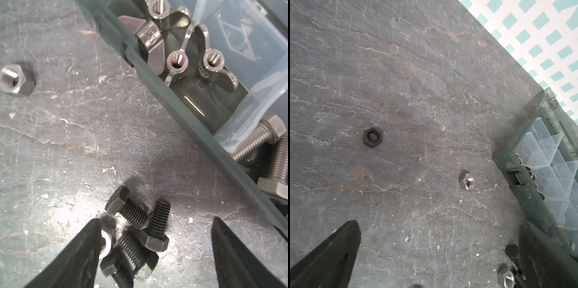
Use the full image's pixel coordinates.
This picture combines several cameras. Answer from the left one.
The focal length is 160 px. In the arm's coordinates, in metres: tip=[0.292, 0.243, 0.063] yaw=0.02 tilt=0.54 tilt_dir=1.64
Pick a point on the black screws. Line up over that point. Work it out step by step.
Black screws: pixel (132, 211)
Going straight down, the gripper lands at: (155, 205)
Offset right in the picture ≈ -0.019 m
Offset up in the picture ≈ -0.003 m
Picture right, in the arm's axes = (cos(yaw), sin(yaw)) = (cos(0.02), sin(0.02)) = (1.000, 0.020)
Picture up, in the arm's axes = (-sin(yaw), cos(yaw)) = (-0.020, 1.000)
Move = offset right * picture right + offset up * picture up = -0.019 * (1.000, 0.020) + (-0.003) * (-0.020, 1.000) = (-0.019, -0.003) m
New position = tip + move = (0.292, 0.243) + (-0.019, -0.003) = (0.273, 0.240) m
Length of the move = sqrt((-0.019)^2 + (-0.003)^2) = 0.019 m
Lined up before moving (within 0.02 m)? 0.019 < 0.02, so yes
